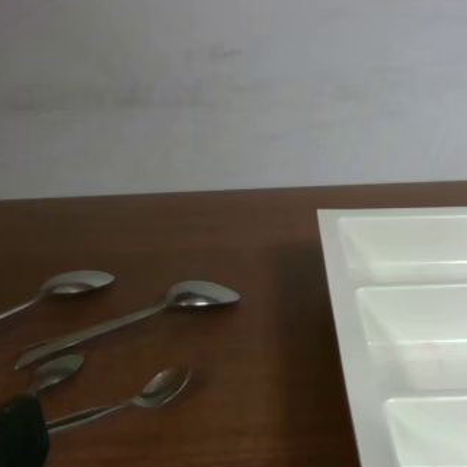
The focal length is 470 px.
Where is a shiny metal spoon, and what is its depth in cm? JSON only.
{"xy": [165, 386], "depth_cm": 32.4}
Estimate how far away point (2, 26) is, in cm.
53.2
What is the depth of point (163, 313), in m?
0.397
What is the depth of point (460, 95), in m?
0.577
